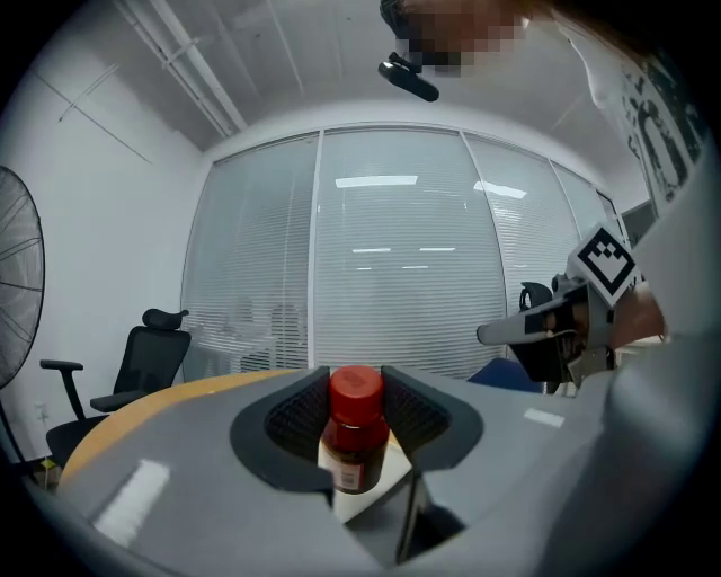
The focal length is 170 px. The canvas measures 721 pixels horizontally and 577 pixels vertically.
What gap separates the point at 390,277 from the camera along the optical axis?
0.878 metres

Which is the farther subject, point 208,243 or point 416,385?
point 208,243

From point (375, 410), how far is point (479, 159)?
1637 mm

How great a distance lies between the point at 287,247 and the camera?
936 millimetres

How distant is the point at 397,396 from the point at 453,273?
0.931 m

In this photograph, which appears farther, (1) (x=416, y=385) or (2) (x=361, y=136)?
(2) (x=361, y=136)

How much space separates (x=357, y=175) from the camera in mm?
973

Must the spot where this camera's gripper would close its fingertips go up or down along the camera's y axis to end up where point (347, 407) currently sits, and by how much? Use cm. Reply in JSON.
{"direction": "down", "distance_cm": 2.0}

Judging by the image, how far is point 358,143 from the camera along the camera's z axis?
39.91 inches

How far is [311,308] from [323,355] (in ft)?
0.845

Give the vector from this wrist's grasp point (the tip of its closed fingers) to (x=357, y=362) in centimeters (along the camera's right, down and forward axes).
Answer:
(-0.6, 33.2, 72.2)

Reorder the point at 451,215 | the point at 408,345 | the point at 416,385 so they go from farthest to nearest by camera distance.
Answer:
the point at 451,215 > the point at 408,345 > the point at 416,385

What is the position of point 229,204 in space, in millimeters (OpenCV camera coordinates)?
(-955, -623, 1017)

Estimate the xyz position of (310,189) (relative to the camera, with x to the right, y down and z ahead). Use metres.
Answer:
(-0.300, -0.628, 0.980)

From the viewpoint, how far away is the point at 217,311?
91.7 centimetres

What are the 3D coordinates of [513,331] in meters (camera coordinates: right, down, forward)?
(0.159, 0.045, 0.134)

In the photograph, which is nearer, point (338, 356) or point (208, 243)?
point (338, 356)

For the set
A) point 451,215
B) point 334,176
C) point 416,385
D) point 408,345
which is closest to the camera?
point 416,385

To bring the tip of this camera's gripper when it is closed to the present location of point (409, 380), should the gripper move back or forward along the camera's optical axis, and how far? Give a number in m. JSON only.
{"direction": "back", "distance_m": 0.027}

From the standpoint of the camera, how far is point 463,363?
789 millimetres

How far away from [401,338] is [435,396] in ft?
2.681

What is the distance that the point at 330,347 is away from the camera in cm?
84.9

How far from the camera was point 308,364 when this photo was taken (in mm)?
828

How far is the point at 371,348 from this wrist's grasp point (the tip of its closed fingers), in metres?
0.773

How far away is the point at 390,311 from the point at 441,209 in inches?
27.05

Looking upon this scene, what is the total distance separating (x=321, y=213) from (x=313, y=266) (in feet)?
1.095

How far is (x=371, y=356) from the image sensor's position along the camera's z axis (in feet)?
2.725
